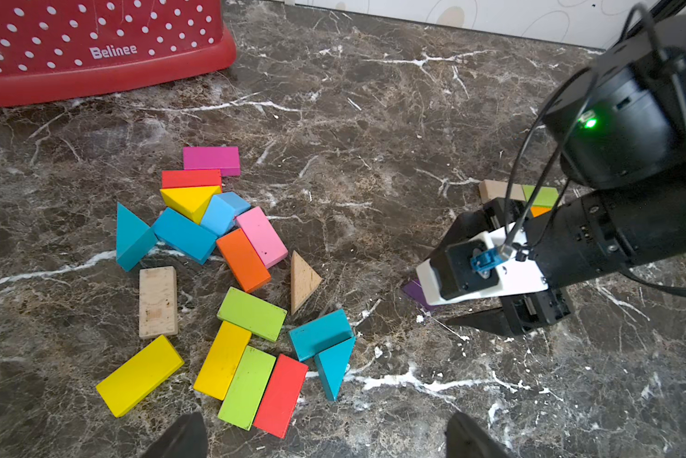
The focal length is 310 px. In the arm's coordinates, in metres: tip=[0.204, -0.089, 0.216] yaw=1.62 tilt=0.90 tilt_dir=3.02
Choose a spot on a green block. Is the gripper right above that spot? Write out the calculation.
Green block: at (238, 411)
Spot straight below the gripper: (276, 411)
Gap right in the image: about -0.033 m
Gap up in the image: about 0.000 m
Image right, in the arm's axes = (cos(yaw), sin(yaw)) = (cos(1.62), sin(1.62)) = (-0.049, 0.999)
Image up, in the arm's axes = (-sin(yaw), cos(yaw)) = (-0.999, -0.049)
Move = gap right * image right + gap up * image up = -0.033 * (-0.049, 0.999) + 0.000 * (-0.999, -0.049) = (0.002, -0.033) m
New position = tip + move = (0.204, -0.089) + (0.002, -0.033) = (0.206, -0.122) m
Length of the move = sqrt(0.002^2 + (-0.033)^2) = 0.033 m
Lined up (within 0.02 m)? 0.033 >= 0.02, so no
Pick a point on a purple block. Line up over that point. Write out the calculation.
Purple block: at (201, 157)
Spot straight below the gripper: (276, 411)
Gap right in the image: about -0.097 m
Gap up in the image: about 0.242 m
Image right, in the arm's axes = (cos(yaw), sin(yaw)) = (cos(1.62), sin(1.62)) = (-0.049, 0.999)
Image up, in the arm's axes = (-sin(yaw), cos(yaw)) = (-0.999, -0.049)
Move = gap right * image right + gap up * image up = -0.097 * (-0.049, 0.999) + 0.242 * (-0.999, -0.049) = (-0.237, -0.109) m
New position = tip + move = (0.204, -0.089) + (-0.237, -0.109) = (-0.033, -0.198) m
Length of the move = sqrt((-0.237)^2 + (-0.109)^2) = 0.261 m
Lined up already (within 0.02 m)? 0.261 >= 0.02, so no
